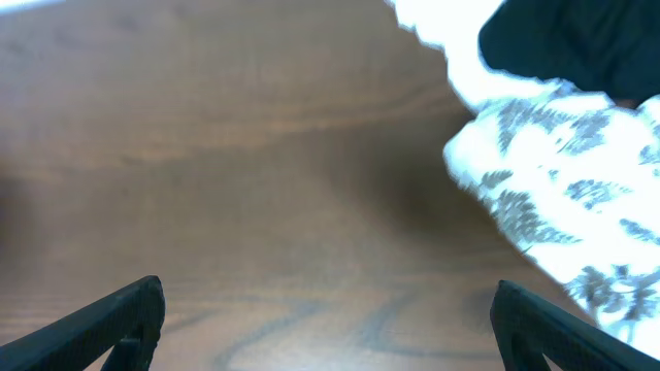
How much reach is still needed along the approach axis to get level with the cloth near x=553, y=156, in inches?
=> About 8 inches along the axis.
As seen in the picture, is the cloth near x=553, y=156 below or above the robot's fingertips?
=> The cloth near x=553, y=156 appears above the robot's fingertips in the picture.
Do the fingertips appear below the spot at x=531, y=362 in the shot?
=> No.
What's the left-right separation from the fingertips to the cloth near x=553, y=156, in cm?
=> Approximately 19 centimetres right.
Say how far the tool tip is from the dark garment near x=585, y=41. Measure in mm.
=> Looks like 355 millimetres.
